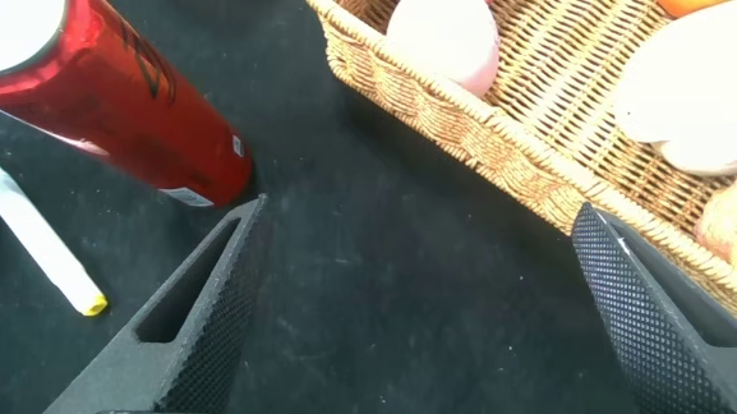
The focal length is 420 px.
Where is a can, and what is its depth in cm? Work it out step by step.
Location: (114, 109)
Edges: (86, 151), (143, 38)
Size in pixels = √((143 − 86)² + (151 − 38)²) = 127 px
Actual size ≈ 5.1 cm
Depth = focal length × actual size ÷ size in pixels = 420 × 5.1 ÷ 127 = 16.9 cm
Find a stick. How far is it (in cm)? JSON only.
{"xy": [37, 249], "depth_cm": 25.7}
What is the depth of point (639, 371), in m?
0.091
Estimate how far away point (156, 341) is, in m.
0.078
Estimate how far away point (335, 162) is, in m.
0.263
